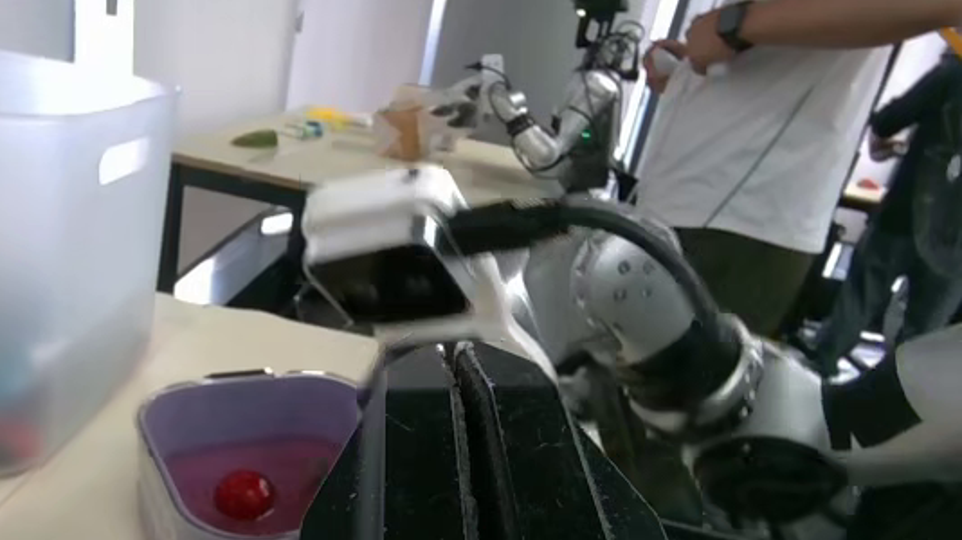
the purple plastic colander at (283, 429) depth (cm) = 46.6
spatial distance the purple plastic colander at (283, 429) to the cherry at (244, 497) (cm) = 7.7
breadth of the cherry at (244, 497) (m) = 0.033
